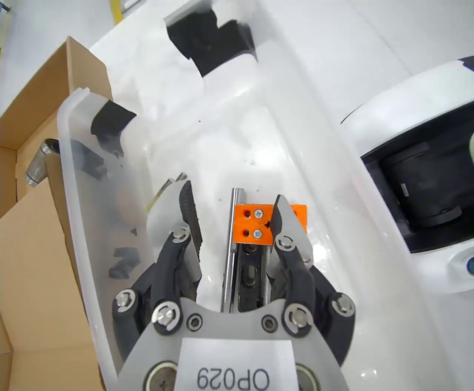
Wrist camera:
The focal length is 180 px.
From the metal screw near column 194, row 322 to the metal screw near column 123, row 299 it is 3 centimetres.
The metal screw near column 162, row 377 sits 5 centimetres from the camera.
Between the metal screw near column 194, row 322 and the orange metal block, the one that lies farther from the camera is the orange metal block.
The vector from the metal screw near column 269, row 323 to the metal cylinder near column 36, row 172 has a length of 37 centimetres.
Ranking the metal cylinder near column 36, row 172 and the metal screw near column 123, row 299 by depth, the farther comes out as the metal cylinder.
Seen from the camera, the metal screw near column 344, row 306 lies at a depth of 7 centimetres.
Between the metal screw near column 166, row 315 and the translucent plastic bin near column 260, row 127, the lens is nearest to the metal screw.
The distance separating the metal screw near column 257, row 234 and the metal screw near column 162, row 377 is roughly 10 centimetres.
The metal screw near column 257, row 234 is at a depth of 13 centimetres.
